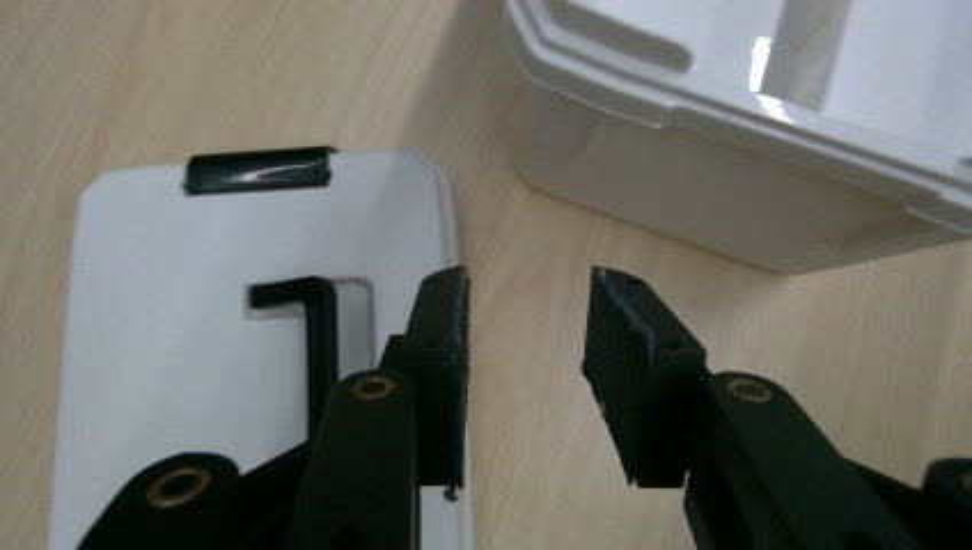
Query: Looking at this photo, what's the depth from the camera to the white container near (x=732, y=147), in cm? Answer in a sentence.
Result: Looking through the camera, the white container near (x=732, y=147) is about 14.9 centimeters away.
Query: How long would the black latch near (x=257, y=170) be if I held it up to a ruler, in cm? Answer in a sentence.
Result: Taking its longest dimension, the black latch near (x=257, y=170) measures about 6.9 centimeters.
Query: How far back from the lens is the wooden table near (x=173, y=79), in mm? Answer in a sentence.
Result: From the viewpoint of this photo, the wooden table near (x=173, y=79) is 276 millimeters away.
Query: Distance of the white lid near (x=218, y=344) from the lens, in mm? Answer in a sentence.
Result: The white lid near (x=218, y=344) lies at roughly 222 millimeters from the camera.
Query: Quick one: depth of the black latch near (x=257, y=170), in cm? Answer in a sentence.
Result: Measured from the camera, the black latch near (x=257, y=170) is 23.6 centimeters away.
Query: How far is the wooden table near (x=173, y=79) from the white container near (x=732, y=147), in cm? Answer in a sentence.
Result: In the real scene, the wooden table near (x=173, y=79) and the white container near (x=732, y=147) are separated by 28.9 centimeters, point to point.
